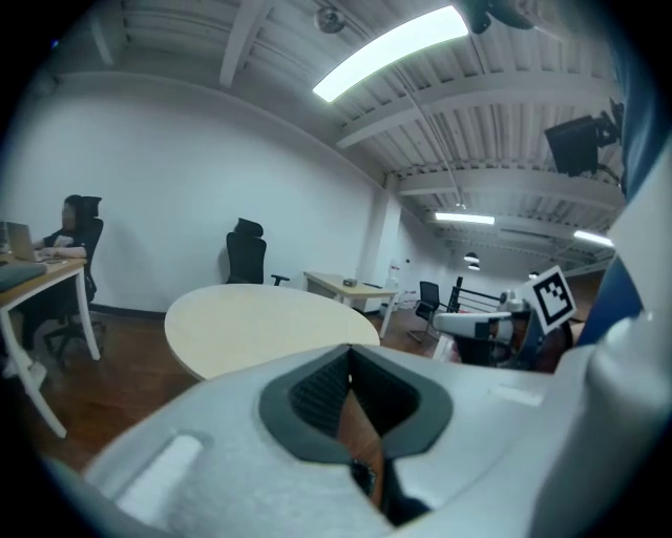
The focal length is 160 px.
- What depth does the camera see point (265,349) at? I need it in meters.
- around 0.411 m
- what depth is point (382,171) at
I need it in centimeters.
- around 238.6 cm
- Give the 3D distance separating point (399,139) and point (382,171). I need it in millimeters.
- around 724 mm
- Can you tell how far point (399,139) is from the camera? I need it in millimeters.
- around 1667 mm
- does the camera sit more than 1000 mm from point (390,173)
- yes
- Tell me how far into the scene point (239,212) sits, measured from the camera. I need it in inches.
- around 54.2 in
